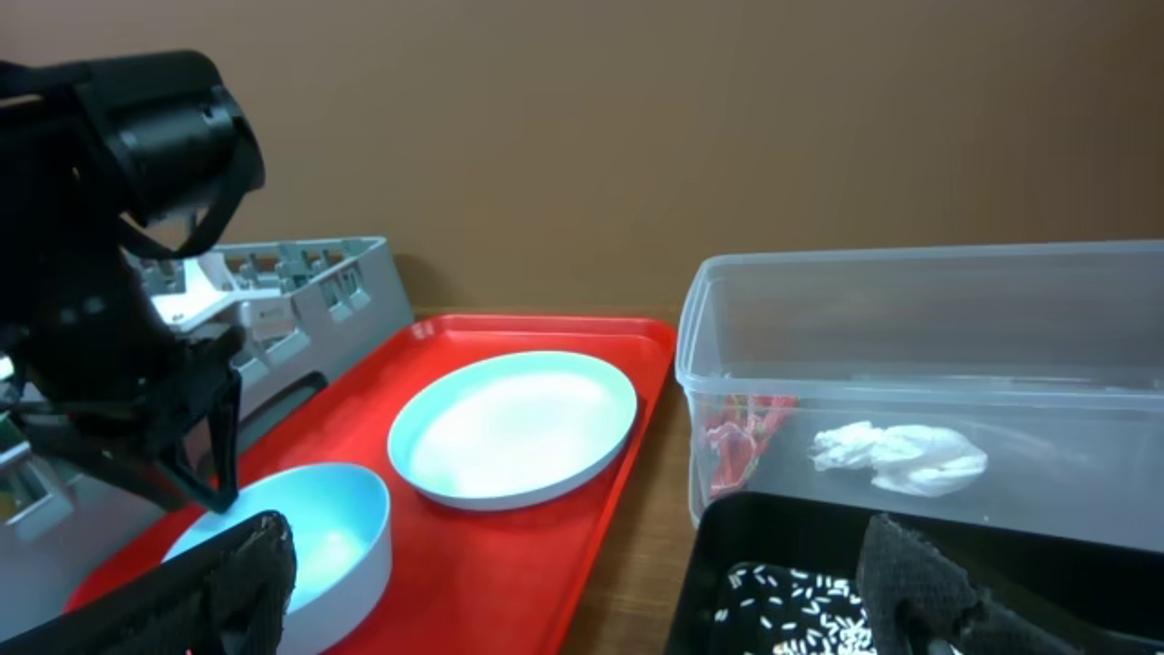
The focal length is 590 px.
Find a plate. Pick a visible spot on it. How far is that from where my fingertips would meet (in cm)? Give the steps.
Where the fingertips would meet: at (575, 542), depth ≈ 9.5 cm
Plate: at (511, 430), depth ≈ 45.3 cm
Ahead = object depth - fingertip depth = 45.3 - 9.5 = 35.8 cm
Right of the fingertips ≈ -4.9 cm
Down from the fingertips ≈ 4.5 cm
Distance = √(ahead² + right² + down²) = √(35.8² + (-4.9)² + 4.5²) = 36.4 cm
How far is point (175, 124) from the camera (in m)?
0.250
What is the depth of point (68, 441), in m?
0.263
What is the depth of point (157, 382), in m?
0.262
